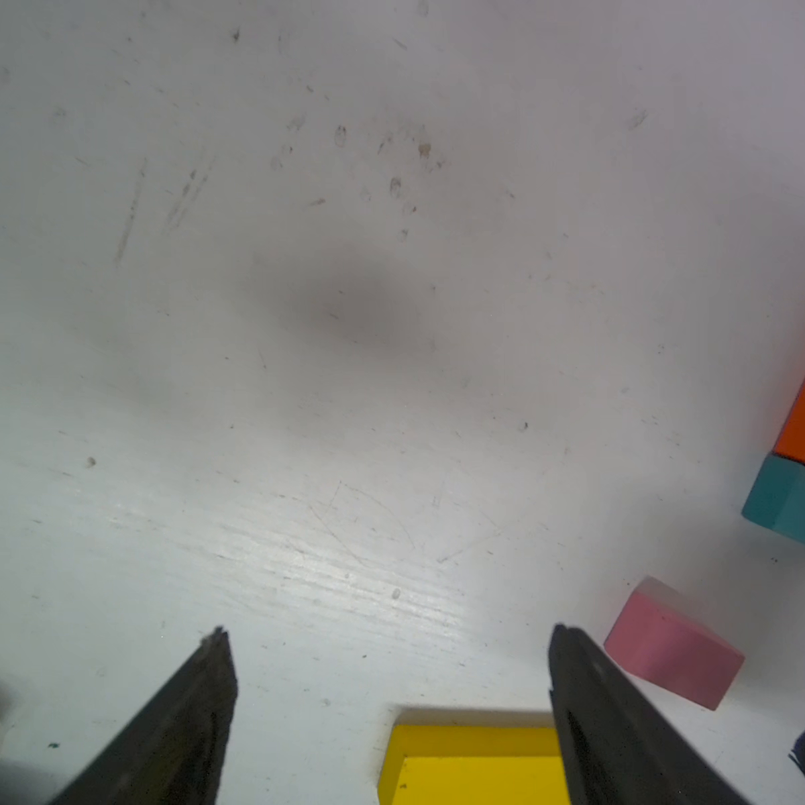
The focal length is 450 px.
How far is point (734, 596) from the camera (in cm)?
21.4
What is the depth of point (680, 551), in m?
0.201
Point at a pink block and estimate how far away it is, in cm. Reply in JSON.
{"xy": [659, 644], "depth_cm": 19.0}
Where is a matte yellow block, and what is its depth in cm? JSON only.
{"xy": [445, 764], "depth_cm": 17.2}
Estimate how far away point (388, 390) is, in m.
0.156
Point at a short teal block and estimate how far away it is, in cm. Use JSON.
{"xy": [803, 504], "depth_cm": 19.5}
